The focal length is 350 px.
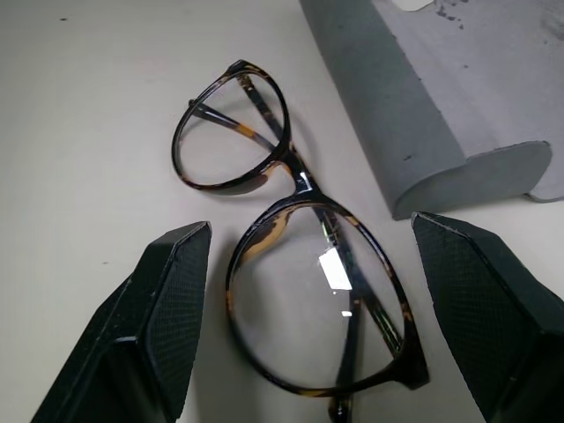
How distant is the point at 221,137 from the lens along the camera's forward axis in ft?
0.474

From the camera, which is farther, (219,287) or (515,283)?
(219,287)

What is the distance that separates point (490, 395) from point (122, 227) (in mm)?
111

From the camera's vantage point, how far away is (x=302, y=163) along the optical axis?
13.8cm

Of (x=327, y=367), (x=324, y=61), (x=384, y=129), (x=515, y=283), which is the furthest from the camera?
(x=324, y=61)

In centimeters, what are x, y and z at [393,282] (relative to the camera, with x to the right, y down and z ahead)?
(3.8, 2.4, 11.4)

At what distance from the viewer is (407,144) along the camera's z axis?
0.118m

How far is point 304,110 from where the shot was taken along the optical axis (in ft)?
0.518

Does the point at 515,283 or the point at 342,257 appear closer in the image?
the point at 515,283

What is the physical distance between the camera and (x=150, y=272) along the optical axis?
0.069 metres

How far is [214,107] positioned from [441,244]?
11.0 cm

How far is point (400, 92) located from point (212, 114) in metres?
0.077

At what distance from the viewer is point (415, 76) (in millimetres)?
121

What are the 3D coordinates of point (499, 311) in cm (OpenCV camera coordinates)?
(4.1, 1.9, 6.5)

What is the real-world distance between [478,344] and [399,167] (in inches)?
2.56

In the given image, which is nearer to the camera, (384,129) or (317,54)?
(384,129)

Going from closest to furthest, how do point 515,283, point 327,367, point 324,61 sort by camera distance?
point 515,283
point 327,367
point 324,61

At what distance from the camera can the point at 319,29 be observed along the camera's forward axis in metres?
0.180

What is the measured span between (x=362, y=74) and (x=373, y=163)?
0.125 feet

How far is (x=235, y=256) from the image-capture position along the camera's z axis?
0.374 feet

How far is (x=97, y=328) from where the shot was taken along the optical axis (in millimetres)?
60

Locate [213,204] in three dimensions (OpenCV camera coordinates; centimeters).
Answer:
(-2.4, -0.2, 12.6)

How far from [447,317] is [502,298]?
0.021 meters
